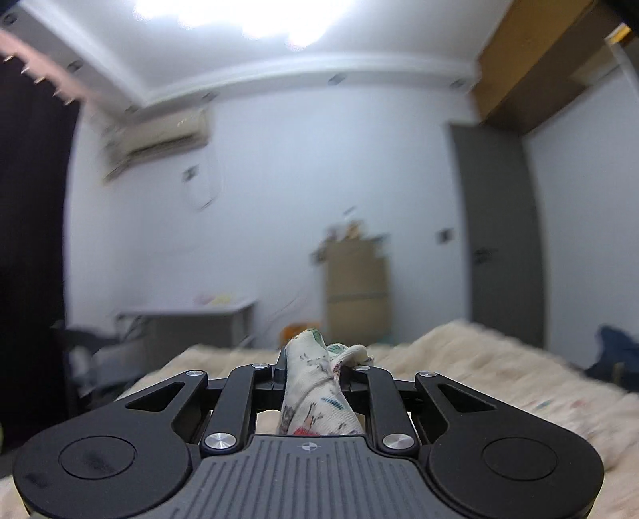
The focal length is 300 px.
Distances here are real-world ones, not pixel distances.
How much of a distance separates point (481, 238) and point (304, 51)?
2.056 m

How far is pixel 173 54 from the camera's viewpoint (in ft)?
5.564

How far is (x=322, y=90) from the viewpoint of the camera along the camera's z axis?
212.2 centimetres

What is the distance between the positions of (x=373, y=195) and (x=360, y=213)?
0.557 ft

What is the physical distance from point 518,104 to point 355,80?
54.06 inches

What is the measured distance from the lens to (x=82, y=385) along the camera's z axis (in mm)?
1267

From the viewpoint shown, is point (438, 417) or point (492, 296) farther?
point (492, 296)

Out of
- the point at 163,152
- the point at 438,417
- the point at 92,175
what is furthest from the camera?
the point at 163,152

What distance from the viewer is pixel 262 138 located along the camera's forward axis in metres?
2.153

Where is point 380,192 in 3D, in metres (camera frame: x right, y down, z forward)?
(0.503, -0.696, 2.094)

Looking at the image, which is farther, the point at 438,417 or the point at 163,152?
the point at 163,152

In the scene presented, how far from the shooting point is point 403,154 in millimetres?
2082

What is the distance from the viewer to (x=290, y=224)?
213.7cm

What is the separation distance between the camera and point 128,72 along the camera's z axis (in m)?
1.707

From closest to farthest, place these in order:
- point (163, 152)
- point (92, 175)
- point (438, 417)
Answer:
point (438, 417), point (92, 175), point (163, 152)

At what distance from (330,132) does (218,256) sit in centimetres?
127.9

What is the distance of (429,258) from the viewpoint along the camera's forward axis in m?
2.073

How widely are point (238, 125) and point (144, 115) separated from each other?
1002mm

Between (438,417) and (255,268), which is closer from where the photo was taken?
(438,417)

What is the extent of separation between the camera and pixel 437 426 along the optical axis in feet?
0.227

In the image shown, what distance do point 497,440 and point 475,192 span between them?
2.482 meters

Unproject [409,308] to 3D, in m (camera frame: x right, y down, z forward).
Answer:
(0.698, 0.141, 2.078)

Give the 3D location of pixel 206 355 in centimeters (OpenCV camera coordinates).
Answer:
(-42.0, 27.1, 114.3)
